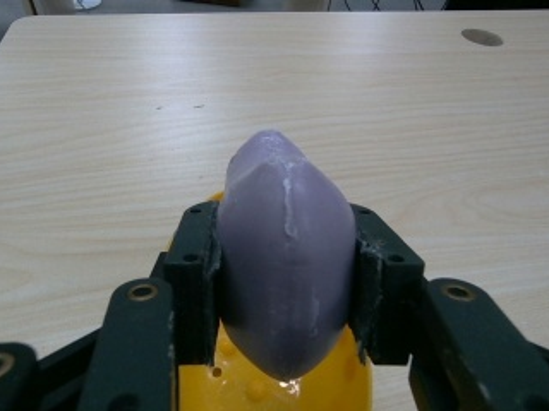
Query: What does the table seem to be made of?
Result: Wood or wood-effect laminate.
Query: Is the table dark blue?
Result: No, it's light wood-coloured.
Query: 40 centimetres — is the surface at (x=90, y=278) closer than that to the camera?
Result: Yes
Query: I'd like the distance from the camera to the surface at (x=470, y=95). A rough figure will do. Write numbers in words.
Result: Thirty-eight centimetres
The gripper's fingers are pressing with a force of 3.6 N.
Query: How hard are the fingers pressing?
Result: The fingers are pressing with a force of 3.6 N.
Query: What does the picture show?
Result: A dark gripper holds a smooth purple object with a pointed top above a light wood-grain table, with something yellow behind it.
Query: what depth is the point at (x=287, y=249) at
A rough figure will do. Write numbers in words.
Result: Seven centimetres
